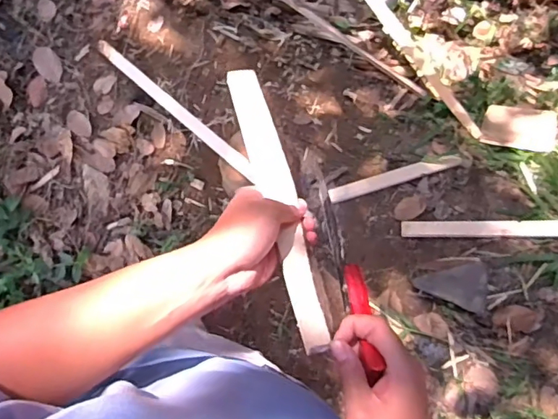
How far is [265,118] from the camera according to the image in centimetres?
63.1

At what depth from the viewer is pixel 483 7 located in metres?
1.774

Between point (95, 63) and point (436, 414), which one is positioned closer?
point (436, 414)

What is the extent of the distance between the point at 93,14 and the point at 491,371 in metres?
1.508

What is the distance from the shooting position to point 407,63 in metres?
1.646

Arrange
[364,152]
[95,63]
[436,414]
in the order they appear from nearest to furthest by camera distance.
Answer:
1. [436,414]
2. [364,152]
3. [95,63]

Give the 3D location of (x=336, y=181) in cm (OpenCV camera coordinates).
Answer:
(15.7, -7.6, 139.7)

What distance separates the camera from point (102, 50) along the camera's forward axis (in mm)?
1571

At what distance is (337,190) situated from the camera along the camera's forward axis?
1386mm

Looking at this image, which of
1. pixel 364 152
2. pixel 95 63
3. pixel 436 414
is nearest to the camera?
pixel 436 414

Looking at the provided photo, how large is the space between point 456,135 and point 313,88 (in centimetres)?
43.2

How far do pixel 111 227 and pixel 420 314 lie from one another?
91.7 centimetres

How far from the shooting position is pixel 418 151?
4.624 ft

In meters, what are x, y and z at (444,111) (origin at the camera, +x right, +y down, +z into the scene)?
(0.490, -0.290, 1.503)

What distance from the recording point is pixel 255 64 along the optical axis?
4.956 ft

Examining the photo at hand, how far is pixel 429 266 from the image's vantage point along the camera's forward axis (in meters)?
1.307

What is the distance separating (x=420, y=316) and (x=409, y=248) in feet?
0.579

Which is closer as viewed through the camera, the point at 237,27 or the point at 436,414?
the point at 436,414

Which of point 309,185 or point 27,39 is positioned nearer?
point 309,185

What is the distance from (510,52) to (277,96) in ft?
2.857

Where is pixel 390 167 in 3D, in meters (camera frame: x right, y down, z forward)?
(0.305, -0.116, 1.393)

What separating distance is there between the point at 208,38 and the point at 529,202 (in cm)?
103.2

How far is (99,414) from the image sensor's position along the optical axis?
29.7cm
